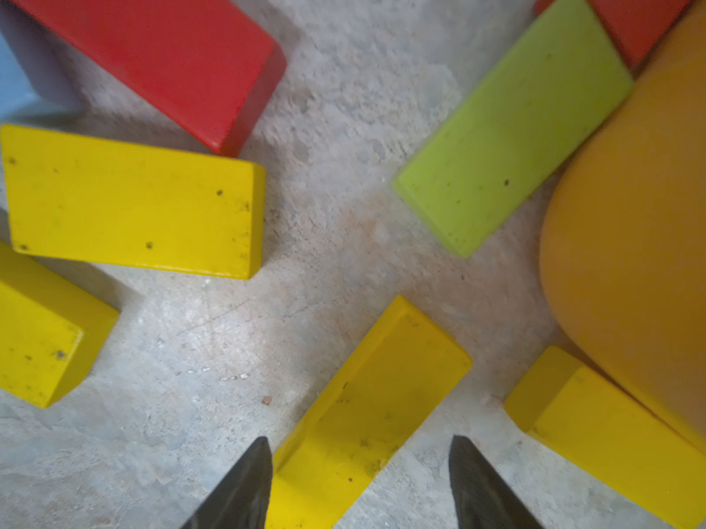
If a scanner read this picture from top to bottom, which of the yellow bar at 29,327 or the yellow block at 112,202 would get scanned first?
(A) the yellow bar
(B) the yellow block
B
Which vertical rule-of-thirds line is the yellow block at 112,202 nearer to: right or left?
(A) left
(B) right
A
